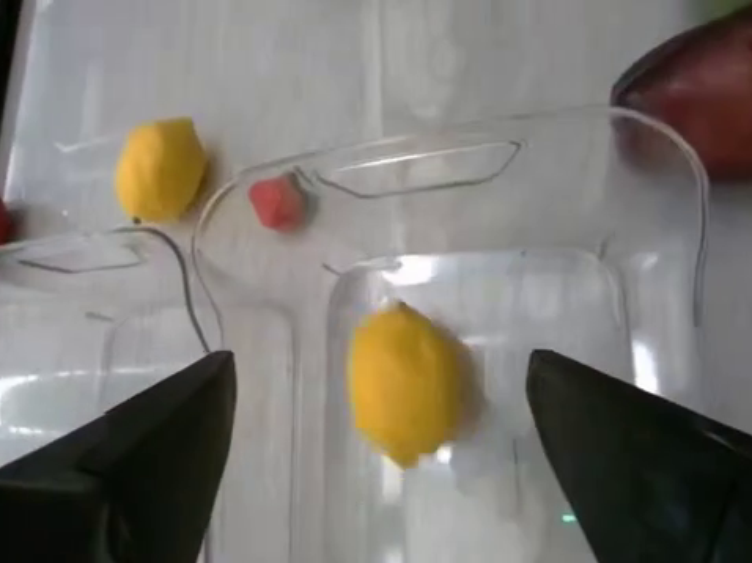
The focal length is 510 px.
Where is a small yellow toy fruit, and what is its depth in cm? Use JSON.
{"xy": [164, 159], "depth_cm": 30.3}
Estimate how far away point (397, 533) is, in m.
0.252
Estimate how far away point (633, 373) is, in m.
0.226
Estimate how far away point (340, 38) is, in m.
0.325
